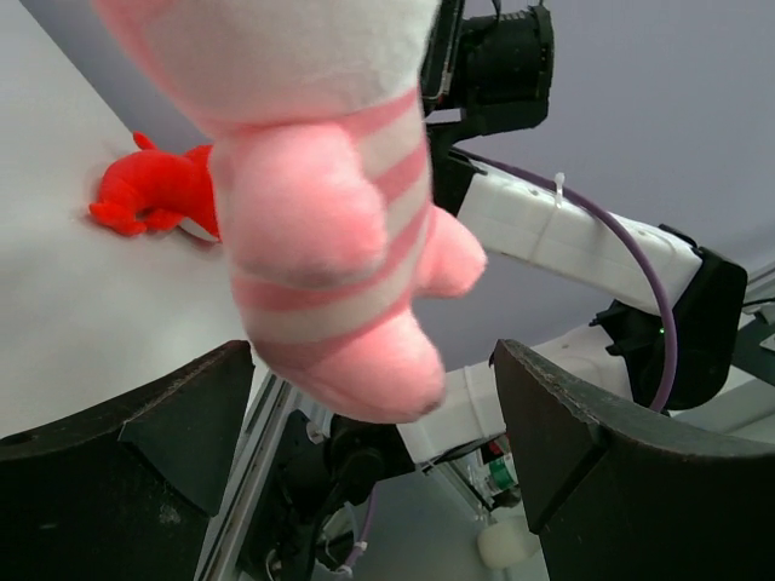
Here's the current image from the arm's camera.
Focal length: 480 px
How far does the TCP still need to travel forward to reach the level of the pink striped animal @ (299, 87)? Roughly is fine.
2 centimetres
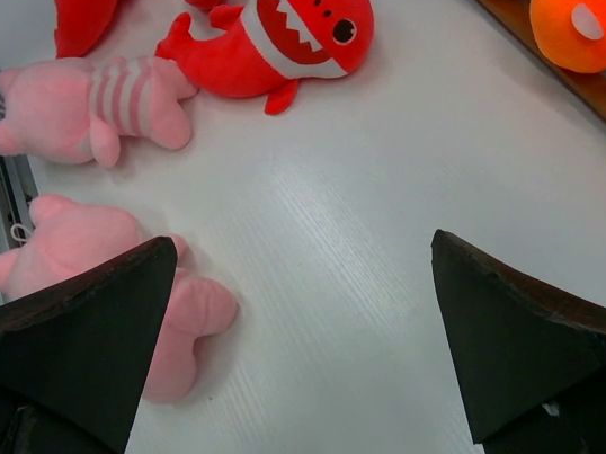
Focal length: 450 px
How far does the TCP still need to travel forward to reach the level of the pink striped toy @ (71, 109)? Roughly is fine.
24 centimetres
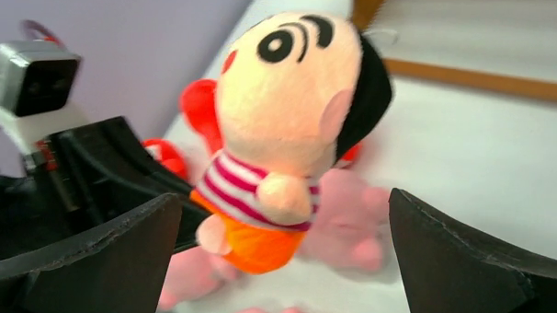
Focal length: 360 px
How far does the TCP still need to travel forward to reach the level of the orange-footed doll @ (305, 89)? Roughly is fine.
6 centimetres
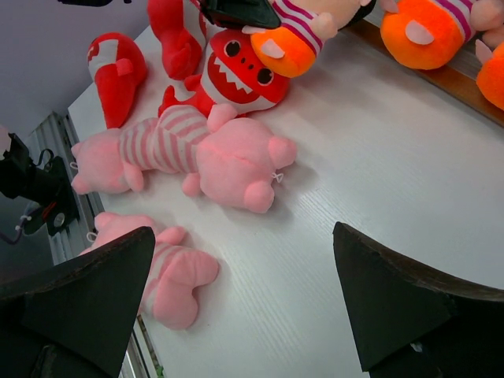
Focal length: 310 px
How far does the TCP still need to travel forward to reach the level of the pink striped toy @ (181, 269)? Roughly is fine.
8 centimetres
